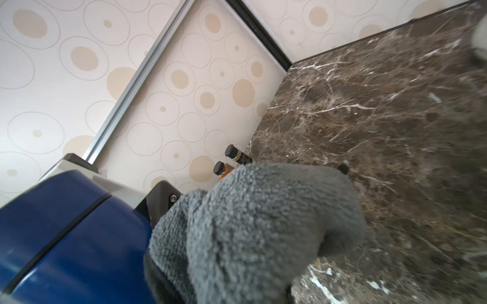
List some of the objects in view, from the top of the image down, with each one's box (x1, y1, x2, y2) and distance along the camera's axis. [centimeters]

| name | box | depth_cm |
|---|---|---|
| black capped bottle | [225, 144, 253, 165] | 53.9 |
| orange bottle | [213, 161, 235, 179] | 54.2 |

